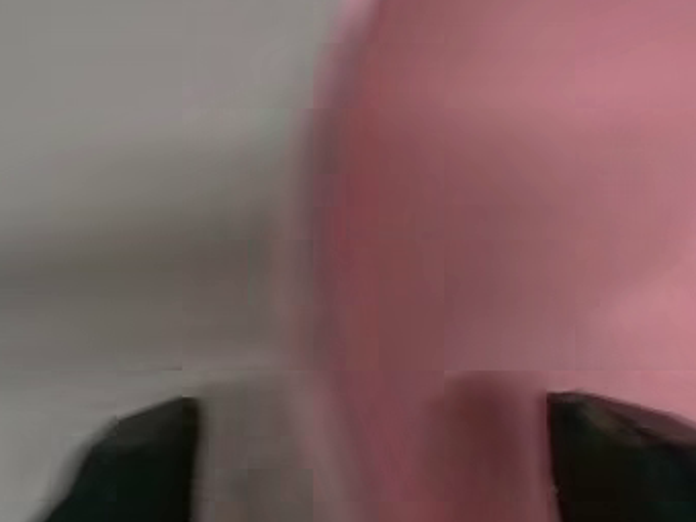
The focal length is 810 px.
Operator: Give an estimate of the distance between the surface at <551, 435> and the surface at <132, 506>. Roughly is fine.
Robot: Around 5 cm
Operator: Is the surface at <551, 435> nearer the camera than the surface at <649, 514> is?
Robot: No
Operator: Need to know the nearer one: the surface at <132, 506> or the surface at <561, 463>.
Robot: The surface at <132, 506>
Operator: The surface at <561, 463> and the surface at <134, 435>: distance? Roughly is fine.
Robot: Around 5 cm
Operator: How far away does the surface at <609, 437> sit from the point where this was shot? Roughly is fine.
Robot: Around 8 cm
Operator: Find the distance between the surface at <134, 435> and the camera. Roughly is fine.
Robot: Around 8 cm
